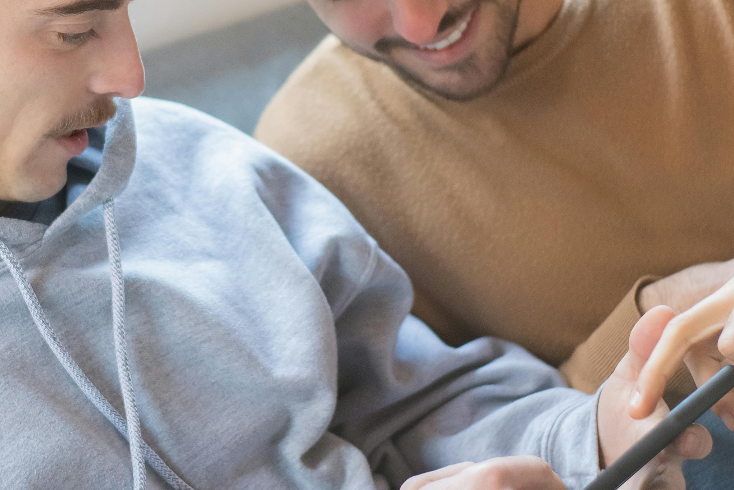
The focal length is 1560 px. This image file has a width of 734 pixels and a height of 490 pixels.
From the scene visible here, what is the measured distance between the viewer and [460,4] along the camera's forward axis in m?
1.31

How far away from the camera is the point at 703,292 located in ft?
4.30

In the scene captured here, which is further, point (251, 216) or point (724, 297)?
point (251, 216)

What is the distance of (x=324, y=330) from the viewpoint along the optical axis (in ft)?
4.08

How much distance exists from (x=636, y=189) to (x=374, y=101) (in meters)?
0.25

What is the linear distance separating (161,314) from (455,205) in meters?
0.34

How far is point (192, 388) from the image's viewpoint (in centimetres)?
121

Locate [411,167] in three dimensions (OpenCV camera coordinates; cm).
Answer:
(4, -7, 145)

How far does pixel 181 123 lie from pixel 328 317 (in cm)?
24

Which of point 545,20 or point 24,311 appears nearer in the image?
point 24,311

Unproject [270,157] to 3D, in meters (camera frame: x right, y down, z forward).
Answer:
(-0.08, -0.08, 1.36)

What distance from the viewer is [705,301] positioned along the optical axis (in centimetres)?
109

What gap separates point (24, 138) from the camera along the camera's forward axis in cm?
112

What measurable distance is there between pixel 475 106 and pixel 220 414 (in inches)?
15.7

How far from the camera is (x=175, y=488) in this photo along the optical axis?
3.86 ft

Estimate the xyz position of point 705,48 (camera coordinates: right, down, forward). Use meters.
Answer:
(0.30, -0.18, 1.40)

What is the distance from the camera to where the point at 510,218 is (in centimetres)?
142

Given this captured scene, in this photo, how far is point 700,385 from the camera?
1.13m

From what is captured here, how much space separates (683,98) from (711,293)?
0.27 meters

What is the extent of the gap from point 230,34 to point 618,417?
2.27 feet

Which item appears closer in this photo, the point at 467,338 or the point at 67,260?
the point at 67,260
